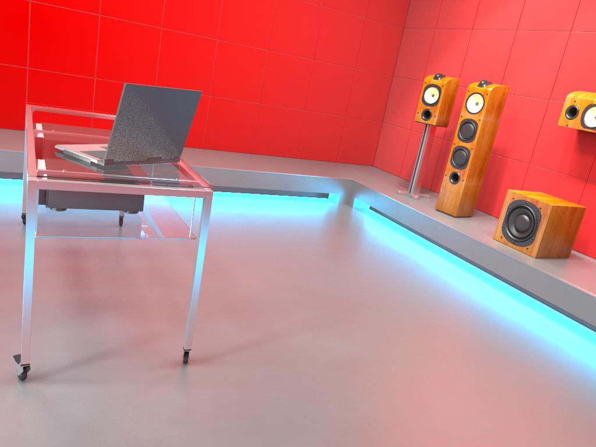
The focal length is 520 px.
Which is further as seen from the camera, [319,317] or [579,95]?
[579,95]

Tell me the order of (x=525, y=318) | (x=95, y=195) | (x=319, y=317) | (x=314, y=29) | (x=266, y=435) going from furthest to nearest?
1. (x=314, y=29)
2. (x=525, y=318)
3. (x=319, y=317)
4. (x=95, y=195)
5. (x=266, y=435)

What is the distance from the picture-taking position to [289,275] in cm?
295

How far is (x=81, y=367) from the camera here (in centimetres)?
179

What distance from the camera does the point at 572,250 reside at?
371cm

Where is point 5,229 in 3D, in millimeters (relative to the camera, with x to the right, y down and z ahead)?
(-1604, 30, 2831)

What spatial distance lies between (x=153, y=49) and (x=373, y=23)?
2.25 meters

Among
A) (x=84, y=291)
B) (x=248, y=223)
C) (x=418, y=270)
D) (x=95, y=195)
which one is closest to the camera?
(x=95, y=195)

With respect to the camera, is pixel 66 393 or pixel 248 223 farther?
pixel 248 223

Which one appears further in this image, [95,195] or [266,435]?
[95,195]

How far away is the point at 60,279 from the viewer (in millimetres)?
2388

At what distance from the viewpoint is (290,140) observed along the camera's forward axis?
5.31m

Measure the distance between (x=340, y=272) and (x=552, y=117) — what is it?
7.01 feet

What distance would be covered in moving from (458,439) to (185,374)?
3.23 ft

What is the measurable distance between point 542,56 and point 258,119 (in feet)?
8.32

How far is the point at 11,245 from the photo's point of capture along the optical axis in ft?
8.65

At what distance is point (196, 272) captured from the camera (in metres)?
1.79

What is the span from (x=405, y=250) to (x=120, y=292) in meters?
2.18

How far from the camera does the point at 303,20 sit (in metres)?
4.95

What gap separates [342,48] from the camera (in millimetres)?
5225

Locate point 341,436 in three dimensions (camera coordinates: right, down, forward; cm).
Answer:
(14, 70, 169)

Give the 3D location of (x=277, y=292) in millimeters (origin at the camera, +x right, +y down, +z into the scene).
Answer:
(-108, 359, 2689)

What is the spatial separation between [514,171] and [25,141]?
11.6 feet
